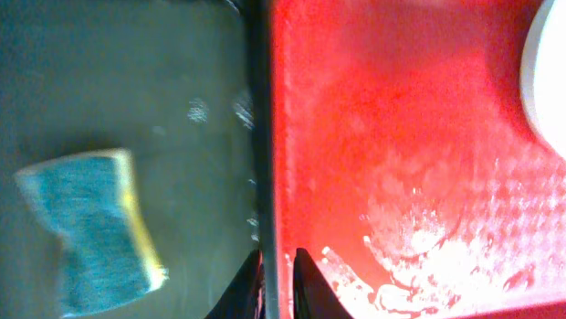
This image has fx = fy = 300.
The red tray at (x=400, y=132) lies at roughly 243 mm from the camera.
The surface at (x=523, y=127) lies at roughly 273 mm from the camera.
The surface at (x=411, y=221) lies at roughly 248 mm from the camera.
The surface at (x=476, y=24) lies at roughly 257 mm from the camera.
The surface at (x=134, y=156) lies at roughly 197 mm from the camera.
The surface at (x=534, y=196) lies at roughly 279 mm from the camera.
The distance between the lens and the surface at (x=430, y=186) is 251 mm.
